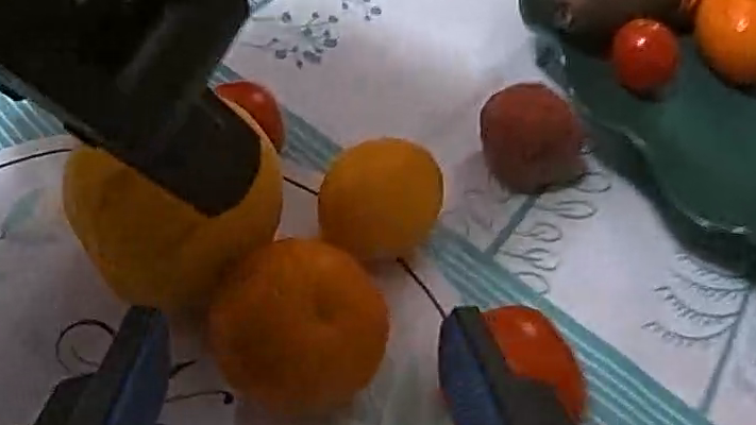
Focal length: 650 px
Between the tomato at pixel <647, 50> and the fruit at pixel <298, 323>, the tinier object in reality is the tomato.
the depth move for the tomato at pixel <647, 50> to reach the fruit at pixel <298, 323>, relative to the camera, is closer
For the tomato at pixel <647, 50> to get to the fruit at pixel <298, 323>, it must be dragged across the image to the left.
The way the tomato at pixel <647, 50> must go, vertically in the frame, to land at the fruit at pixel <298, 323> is down.
